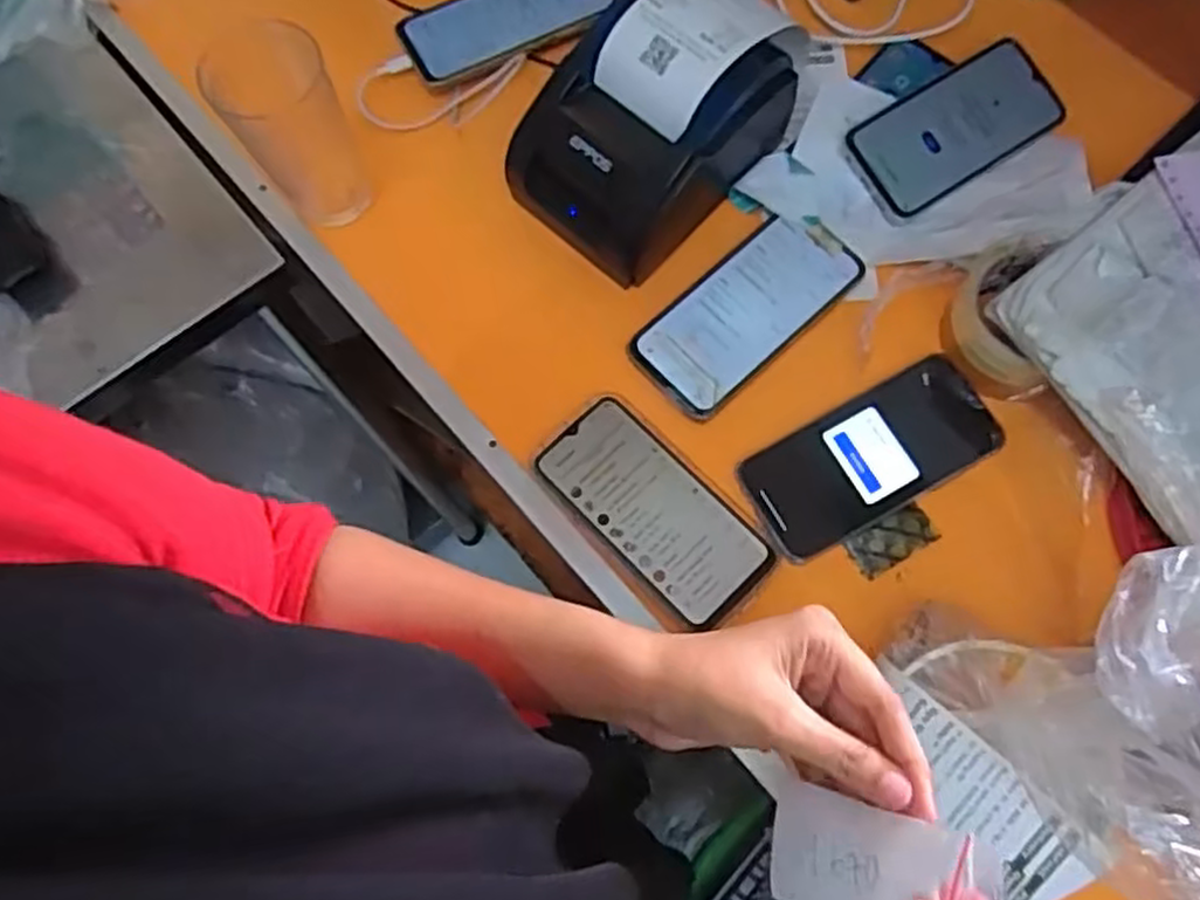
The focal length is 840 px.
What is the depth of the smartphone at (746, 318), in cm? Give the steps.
Opposite edges: (659, 388), (832, 234)
Actual size parallel to the image plane: about 16.5 cm
Size in the image = sqrt((832 - 659)^2 + (388 - 234)^2) = 232 px
Distance from the camera = focal length * actual size / size in the image = 840 * 16.5 / 232 = 59.7 cm
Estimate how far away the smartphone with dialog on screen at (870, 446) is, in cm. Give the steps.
Opposite edges: (764, 522), (978, 395)
Actual size parallel to the image plane: about 16.7 cm
Size in the image = sqrt((978 - 764)^2 + (522 - 395)^2) = 249 px
Distance from the camera = focal length * actual size / size in the image = 840 * 16.7 / 249 = 56.3 cm
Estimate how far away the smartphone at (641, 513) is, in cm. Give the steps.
Opposite edges: (567, 426), (742, 602)
Actual size parallel to the image plane: about 16.2 cm
Size in the image = sqrt((742 - 567)^2 + (602 - 426)^2) = 248 px
Distance from the camera = focal length * actual size / size in the image = 840 * 16.2 / 248 = 54.9 cm
